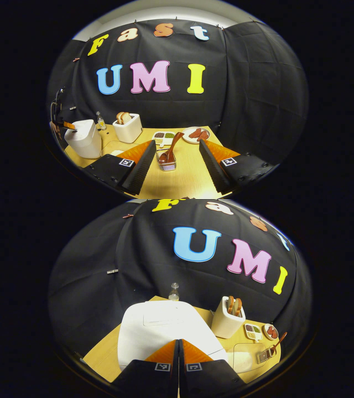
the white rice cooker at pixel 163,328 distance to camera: 19.4 cm
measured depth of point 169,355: 9.5 cm
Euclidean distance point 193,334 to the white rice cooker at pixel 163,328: 7.0 cm
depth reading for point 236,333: 39.6 cm
